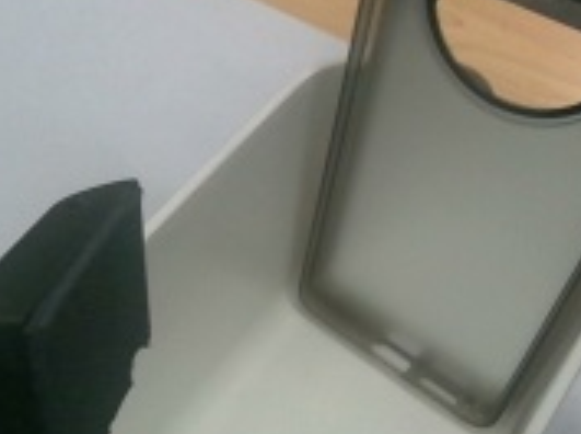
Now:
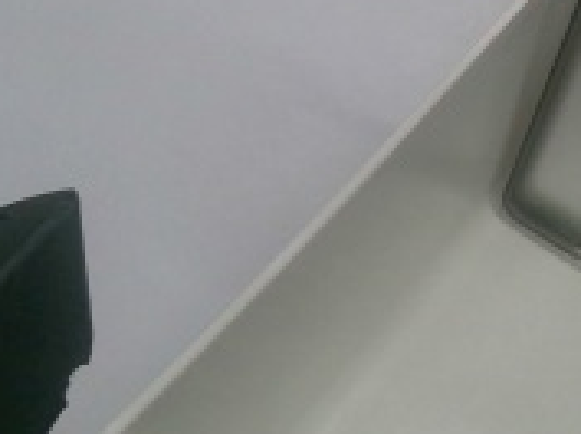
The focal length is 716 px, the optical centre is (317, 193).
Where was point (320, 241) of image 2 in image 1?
hidden
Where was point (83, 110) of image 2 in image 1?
out of view
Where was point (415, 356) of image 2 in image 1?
out of view
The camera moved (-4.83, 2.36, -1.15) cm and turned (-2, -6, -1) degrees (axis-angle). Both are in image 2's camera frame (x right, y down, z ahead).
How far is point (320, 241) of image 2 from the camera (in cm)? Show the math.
Match in image 1: hidden, so can't triangulate
Depth by eye ≈ 16.9 cm
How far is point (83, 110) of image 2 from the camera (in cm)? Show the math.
Match in image 1: out of view, so can't triangulate
Depth by eye ≈ 32.2 cm
